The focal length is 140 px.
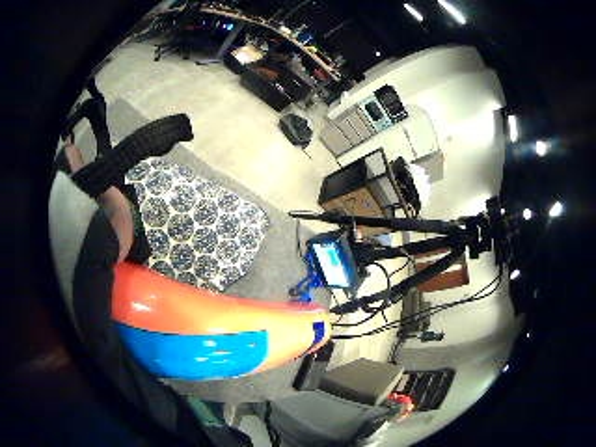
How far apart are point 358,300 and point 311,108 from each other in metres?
2.57

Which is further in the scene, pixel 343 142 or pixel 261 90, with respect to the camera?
pixel 343 142

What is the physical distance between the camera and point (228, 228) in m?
0.20

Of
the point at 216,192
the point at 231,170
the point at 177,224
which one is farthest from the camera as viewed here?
the point at 231,170

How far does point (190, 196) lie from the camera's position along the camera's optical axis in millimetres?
158

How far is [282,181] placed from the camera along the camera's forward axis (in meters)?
1.12

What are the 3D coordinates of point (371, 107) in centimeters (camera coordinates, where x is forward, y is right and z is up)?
(125.1, 79.8, 125.3)

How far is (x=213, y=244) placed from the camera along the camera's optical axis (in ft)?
0.60

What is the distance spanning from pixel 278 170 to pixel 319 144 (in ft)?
2.86

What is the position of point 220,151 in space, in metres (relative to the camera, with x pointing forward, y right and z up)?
(0.834, -0.566, 0.441)

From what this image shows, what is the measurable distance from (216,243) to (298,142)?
53.35 inches

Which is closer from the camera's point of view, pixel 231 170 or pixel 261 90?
pixel 231 170

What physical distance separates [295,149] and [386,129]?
115.9 cm

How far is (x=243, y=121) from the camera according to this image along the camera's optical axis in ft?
3.32

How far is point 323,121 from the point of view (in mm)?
2021

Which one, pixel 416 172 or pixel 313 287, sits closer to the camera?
pixel 313 287

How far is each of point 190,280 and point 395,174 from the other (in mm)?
1264

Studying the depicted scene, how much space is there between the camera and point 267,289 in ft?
0.78

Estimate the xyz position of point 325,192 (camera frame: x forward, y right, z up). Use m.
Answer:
(1.334, 0.217, 0.218)

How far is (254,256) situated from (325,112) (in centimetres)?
289.3

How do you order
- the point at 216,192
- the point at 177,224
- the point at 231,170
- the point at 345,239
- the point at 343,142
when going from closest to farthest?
the point at 177,224
the point at 216,192
the point at 345,239
the point at 231,170
the point at 343,142

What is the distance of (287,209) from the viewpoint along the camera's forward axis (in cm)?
108.7

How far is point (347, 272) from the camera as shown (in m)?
0.27
